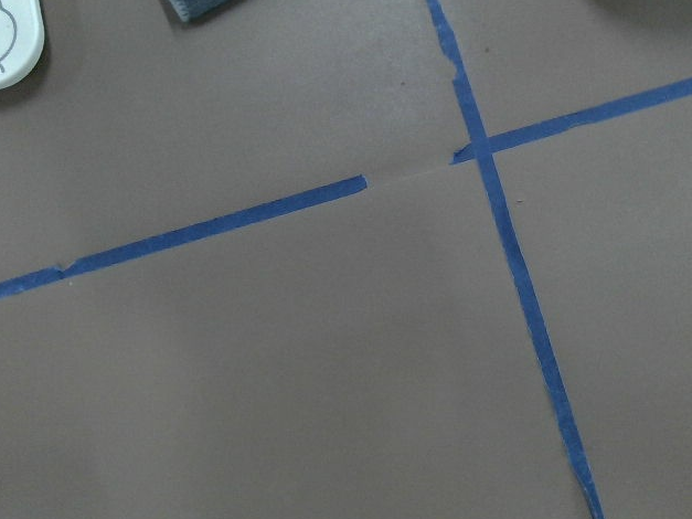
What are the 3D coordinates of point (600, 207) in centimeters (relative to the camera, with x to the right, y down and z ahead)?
(15.0, -3.1, 29.9)

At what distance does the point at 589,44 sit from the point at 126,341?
1.093ft

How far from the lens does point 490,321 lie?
0.298m

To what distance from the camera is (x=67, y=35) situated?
1.076 ft

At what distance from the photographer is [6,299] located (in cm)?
31.6

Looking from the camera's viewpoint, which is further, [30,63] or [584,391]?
[30,63]

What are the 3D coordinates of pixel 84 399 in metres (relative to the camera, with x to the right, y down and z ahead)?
(-0.158, 0.084, 0.308)

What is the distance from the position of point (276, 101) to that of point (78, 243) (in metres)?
0.151

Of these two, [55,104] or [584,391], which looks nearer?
[584,391]

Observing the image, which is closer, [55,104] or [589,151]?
[589,151]

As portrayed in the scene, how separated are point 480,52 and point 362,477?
263mm

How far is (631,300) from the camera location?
0.294 meters

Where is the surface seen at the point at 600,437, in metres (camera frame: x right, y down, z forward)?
(0.145, 0.101, 0.289)

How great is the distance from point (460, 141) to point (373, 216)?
0.069 meters

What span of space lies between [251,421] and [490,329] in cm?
15.1

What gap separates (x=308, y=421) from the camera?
0.300 m

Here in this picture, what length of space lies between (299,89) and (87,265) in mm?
170

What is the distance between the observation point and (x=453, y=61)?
12.26 inches

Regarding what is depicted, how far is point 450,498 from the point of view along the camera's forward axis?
291mm

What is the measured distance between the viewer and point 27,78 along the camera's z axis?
327 millimetres

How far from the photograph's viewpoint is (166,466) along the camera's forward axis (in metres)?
0.302
